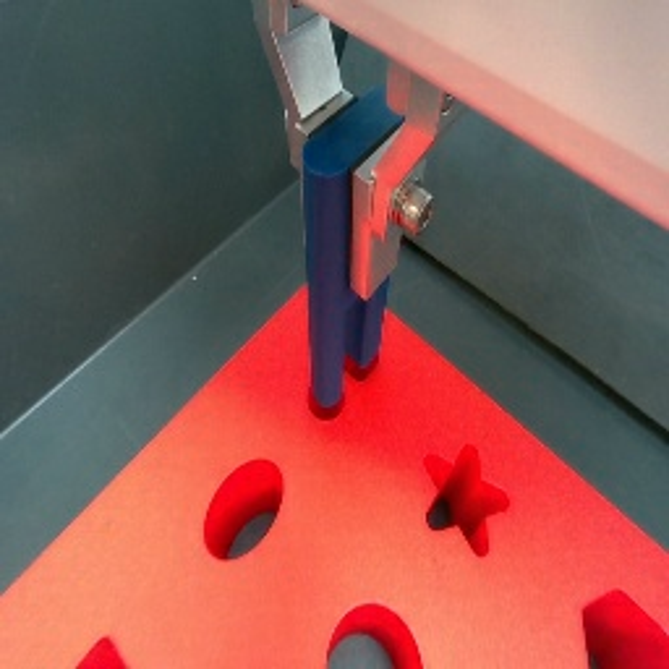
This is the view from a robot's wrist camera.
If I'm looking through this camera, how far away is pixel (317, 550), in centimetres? That's 16.4 centimetres.
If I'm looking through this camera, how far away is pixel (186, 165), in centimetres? That's 27.7 centimetres.
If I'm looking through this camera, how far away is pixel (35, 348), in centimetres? That's 23.9 centimetres.
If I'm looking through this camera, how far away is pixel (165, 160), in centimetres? That's 26.6 centimetres.
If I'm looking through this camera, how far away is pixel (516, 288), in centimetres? That's 28.1 centimetres.
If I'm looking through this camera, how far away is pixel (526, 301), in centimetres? That's 27.7 centimetres.
